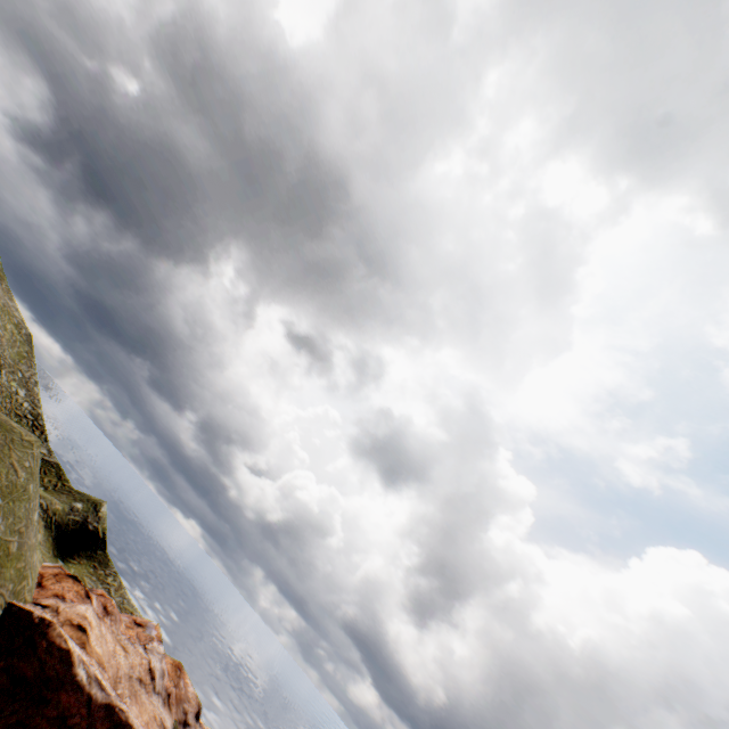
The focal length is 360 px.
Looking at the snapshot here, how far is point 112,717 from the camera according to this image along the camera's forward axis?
62.6 ft

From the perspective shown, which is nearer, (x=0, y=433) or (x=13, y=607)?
(x=13, y=607)

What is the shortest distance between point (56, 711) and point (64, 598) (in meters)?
6.86

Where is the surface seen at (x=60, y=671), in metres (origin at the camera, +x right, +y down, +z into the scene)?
(-15.84, 16.01, 19.02)

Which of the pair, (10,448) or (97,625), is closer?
(10,448)

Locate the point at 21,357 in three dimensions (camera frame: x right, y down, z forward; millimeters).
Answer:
(-45166, -974, 47938)

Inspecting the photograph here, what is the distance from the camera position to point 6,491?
68.2ft

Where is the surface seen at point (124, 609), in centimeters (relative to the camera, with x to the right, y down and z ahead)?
(-2257, 2311, 3431)

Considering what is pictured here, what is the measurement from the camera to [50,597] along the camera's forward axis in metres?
22.9

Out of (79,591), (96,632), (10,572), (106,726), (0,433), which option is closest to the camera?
(106,726)

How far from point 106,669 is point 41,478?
83.2 ft

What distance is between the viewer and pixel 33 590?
22.5 metres

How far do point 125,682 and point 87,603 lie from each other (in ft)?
20.1

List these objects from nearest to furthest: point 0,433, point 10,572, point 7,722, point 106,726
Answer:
point 7,722 < point 106,726 < point 10,572 < point 0,433

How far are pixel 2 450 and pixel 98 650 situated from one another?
1361 cm

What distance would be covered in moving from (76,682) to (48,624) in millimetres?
3373

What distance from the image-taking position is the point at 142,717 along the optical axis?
2502 cm

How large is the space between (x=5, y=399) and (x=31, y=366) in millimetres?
9376

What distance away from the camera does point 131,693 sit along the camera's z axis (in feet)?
81.6

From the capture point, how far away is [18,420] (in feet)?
139

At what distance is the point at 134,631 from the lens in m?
29.2

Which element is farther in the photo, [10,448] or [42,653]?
[10,448]

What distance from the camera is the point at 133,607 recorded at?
35.4 metres
